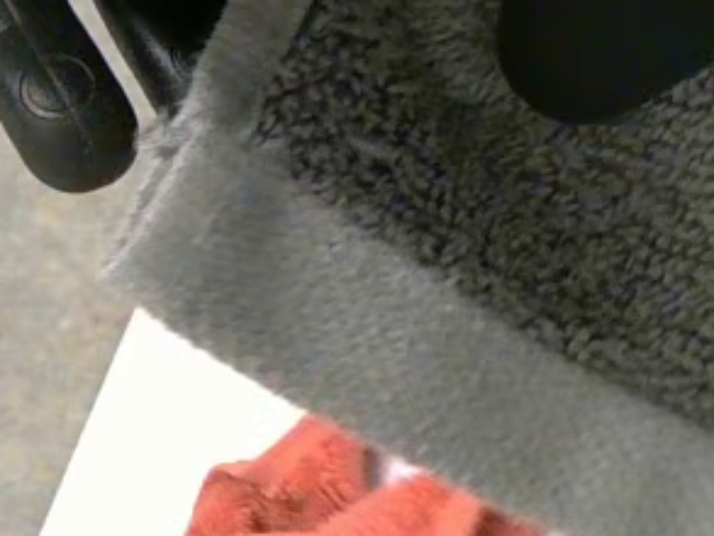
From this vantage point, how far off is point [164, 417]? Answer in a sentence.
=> The camera is separated from point [164, 417] by 455 mm.
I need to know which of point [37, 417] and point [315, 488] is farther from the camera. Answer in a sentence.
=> Out of point [37, 417] and point [315, 488], the one further from the camera is point [37, 417].
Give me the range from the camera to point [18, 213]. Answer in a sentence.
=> Point [18, 213] sits 526 mm from the camera.
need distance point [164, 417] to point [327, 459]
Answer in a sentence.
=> Between point [164, 417] and point [327, 459], the distance is 211 mm.
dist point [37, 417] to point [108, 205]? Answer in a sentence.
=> The distance separating point [37, 417] and point [108, 205] is roughly 128 mm.
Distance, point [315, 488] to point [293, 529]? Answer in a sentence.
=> Measured in 3D, the distance from point [315, 488] to point [293, 529] is 12 mm.
